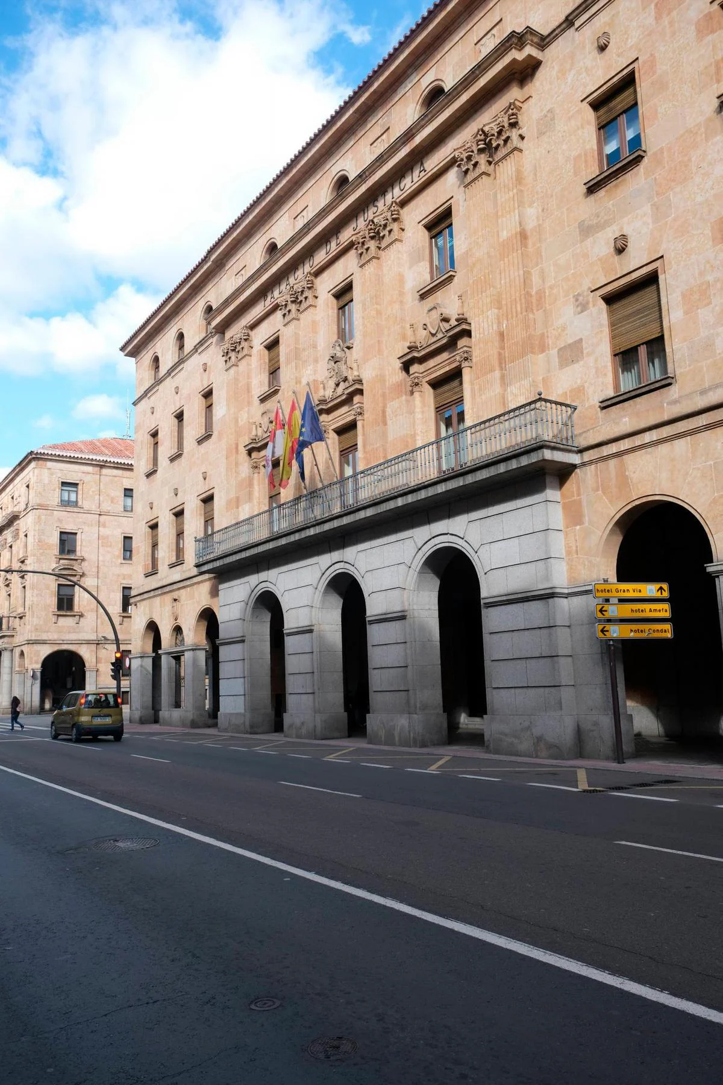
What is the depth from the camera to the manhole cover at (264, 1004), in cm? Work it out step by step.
Edge pixels: (249, 1004), (280, 1004)
Actual size across the view ≈ 15.7 cm
Size in pixels = 280 - 249 = 31 px
Focal length ≈ 880 px
Distance = focal length × actual size / size in pixels = 880 × 15.7 / 31 = 445.7 cm
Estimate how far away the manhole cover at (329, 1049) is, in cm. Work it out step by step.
Edge pixels: (306, 1049), (357, 1049)
Actual size across the view ≈ 22.8 cm
Size in pixels = 357 - 306 = 51 px
Distance = focal length × actual size / size in pixels = 880 × 22.8 / 51 = 393.4 cm
